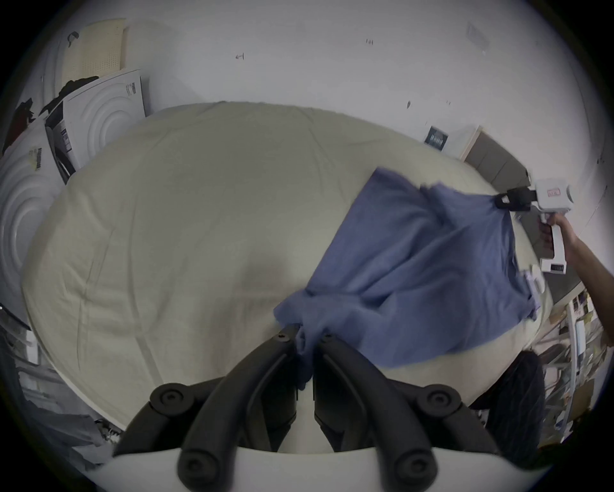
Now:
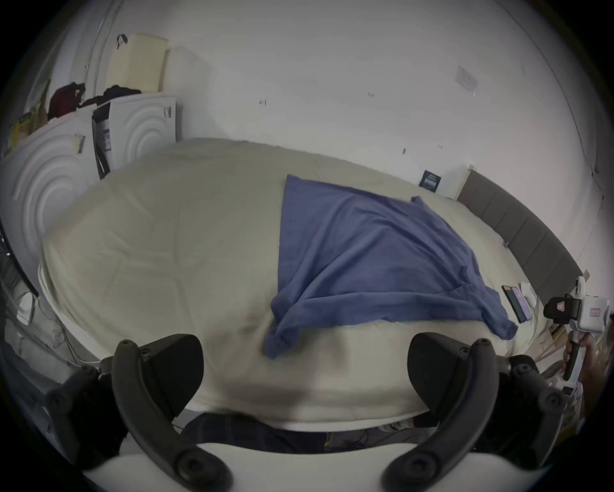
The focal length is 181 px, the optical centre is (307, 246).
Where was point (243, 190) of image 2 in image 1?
[229, 159]
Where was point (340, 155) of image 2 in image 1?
[338, 109]
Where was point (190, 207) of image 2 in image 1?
[155, 198]
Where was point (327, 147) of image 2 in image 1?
[322, 100]
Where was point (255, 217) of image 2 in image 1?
[254, 200]
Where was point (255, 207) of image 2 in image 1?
[250, 183]
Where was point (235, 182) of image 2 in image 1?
[216, 150]
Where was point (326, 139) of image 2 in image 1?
[321, 91]
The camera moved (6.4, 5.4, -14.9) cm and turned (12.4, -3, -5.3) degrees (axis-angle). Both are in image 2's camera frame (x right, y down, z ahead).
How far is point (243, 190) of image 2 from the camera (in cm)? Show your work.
In image 1: (229, 159)
Lens distortion: too large to triangulate
Estimated depth ≈ 56.2 cm
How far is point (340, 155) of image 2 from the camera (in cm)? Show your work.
In image 1: (338, 109)
Lens distortion: too large to triangulate
Estimated depth ≈ 112.4 cm
